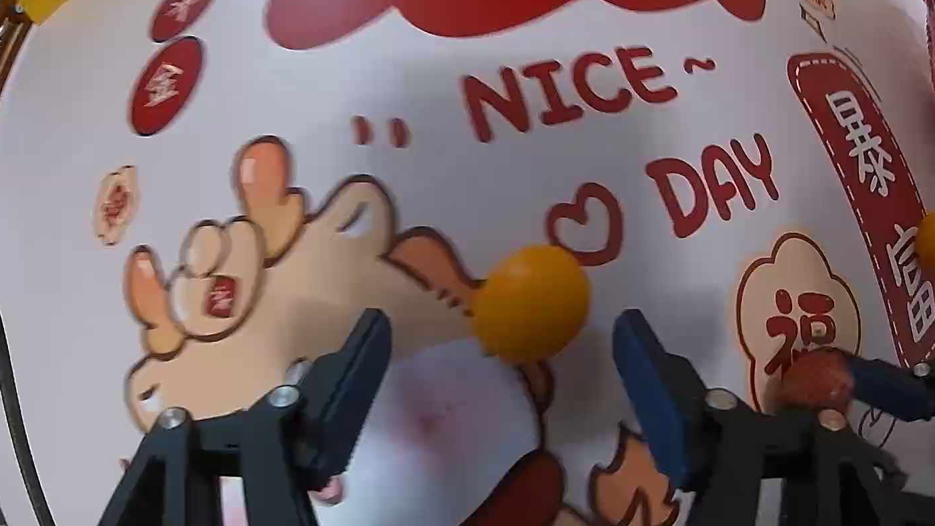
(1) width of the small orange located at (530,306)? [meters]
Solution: I'd put it at 0.036 meters.
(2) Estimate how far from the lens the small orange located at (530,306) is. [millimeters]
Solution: Roughly 108 millimeters from the viewpoint.
